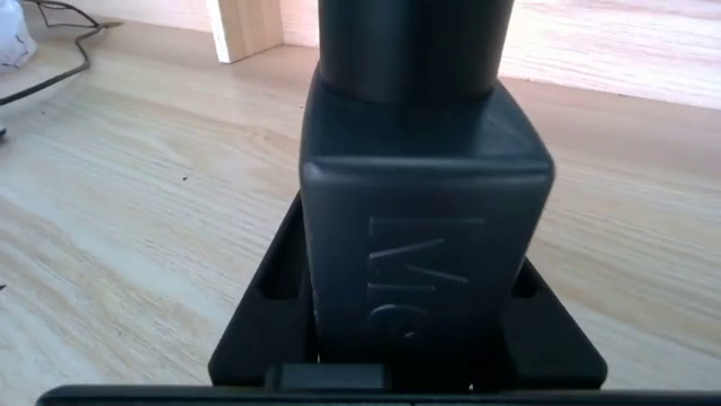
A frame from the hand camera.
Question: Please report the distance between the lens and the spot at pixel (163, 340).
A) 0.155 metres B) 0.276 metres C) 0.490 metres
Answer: A

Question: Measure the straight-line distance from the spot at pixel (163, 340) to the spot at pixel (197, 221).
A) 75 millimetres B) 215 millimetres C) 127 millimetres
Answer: A

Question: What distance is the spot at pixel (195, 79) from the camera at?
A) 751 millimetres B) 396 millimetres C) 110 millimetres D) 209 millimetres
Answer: B

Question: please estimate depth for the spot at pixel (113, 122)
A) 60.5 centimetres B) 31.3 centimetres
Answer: B

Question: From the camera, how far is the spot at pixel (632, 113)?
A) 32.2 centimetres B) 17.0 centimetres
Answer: A

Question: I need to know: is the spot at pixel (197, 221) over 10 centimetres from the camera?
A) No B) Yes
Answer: B

